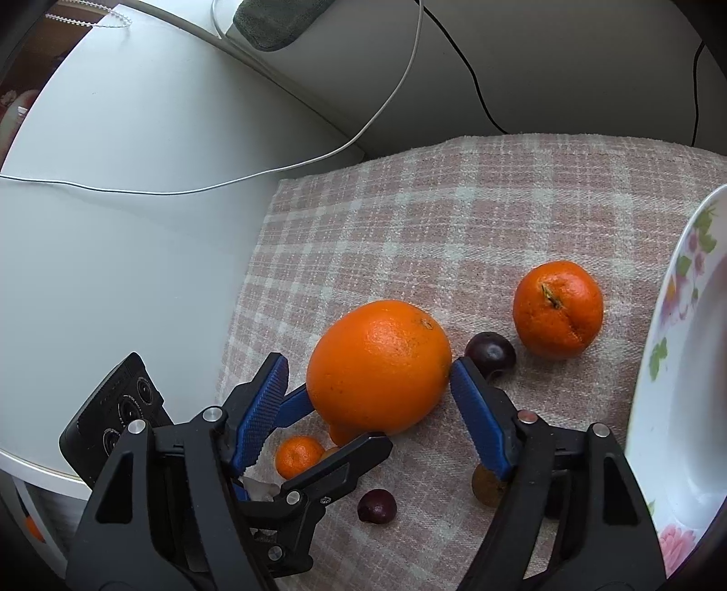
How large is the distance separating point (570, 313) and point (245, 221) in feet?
1.139

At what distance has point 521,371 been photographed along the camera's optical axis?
0.377 feet

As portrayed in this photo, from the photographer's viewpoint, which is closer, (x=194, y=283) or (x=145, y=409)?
(x=145, y=409)

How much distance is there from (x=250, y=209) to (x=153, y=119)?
0.182 m

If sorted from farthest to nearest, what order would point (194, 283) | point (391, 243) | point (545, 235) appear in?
point (194, 283) > point (391, 243) > point (545, 235)

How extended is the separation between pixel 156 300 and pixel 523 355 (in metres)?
0.344

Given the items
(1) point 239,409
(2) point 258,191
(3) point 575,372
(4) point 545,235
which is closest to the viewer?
(1) point 239,409

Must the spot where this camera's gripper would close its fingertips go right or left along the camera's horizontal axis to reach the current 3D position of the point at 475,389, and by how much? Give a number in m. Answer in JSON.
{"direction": "right", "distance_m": 0.037}

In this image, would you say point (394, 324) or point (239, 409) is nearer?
point (239, 409)

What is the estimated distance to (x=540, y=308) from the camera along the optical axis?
9.0 centimetres

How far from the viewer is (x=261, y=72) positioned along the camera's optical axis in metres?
0.288

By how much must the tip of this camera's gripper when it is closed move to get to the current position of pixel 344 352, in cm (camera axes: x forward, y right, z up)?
(-1.6, -1.0, 1.0)

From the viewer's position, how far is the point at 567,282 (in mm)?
85

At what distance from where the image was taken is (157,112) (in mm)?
211

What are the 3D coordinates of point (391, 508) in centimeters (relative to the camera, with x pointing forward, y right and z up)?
(12.2, 1.5, -12.6)

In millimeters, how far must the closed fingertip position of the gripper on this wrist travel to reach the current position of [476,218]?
102

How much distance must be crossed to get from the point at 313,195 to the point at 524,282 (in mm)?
228

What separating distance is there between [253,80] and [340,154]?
18.8 centimetres

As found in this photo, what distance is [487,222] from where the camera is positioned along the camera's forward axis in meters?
0.146

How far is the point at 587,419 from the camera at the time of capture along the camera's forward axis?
0.085 metres

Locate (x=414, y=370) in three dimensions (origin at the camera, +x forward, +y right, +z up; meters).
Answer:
(0.107, 0.019, -0.033)

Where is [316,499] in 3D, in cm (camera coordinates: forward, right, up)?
(9.2, -2.1, -9.0)

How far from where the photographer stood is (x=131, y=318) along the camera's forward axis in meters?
0.231

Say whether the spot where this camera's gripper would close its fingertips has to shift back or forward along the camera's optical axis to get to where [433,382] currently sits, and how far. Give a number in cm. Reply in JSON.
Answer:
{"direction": "back", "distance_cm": 1.8}

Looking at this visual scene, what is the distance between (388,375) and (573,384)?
0.285 feet

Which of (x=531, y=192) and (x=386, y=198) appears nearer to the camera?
(x=531, y=192)

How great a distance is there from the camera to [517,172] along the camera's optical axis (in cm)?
14.0
